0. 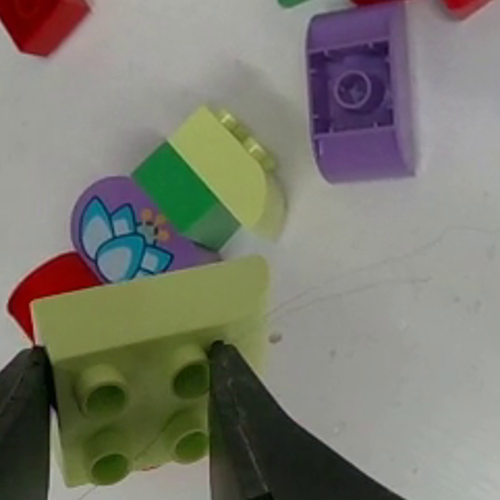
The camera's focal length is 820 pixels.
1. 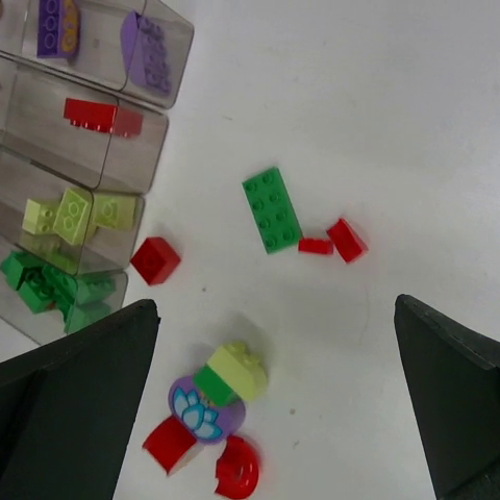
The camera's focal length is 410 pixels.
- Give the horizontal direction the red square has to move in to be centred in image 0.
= right
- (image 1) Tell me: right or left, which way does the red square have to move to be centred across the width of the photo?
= right
